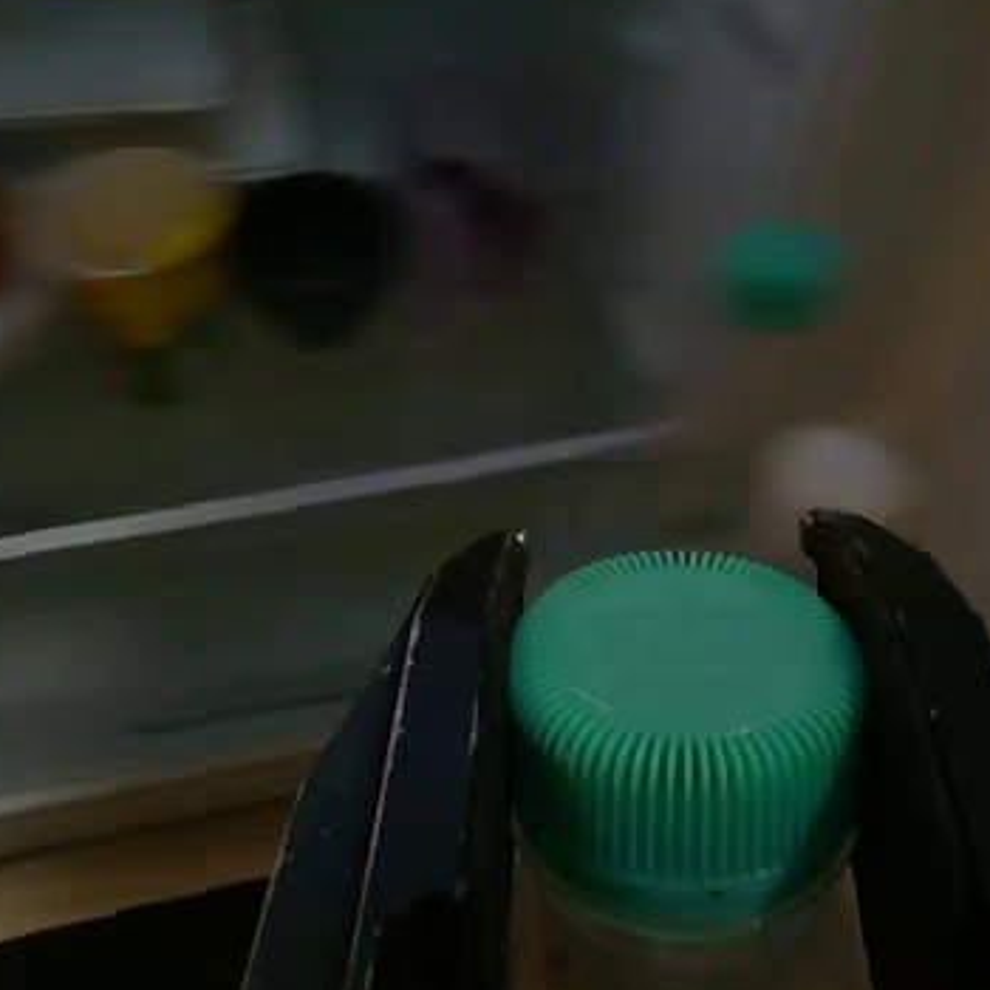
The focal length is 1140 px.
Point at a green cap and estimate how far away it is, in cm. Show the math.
Pixel: (685, 683)
Opposite edges: (687, 552), (687, 934)
Apparent span = 934 - 552 = 382 px
True span ≈ 2.9 cm
Depth = focal length · true span / apparent span = 1140 · 2.9 / 382 = 8.7 cm
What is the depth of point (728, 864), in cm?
7.8
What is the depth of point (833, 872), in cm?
8.3
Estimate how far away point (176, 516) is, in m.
0.529
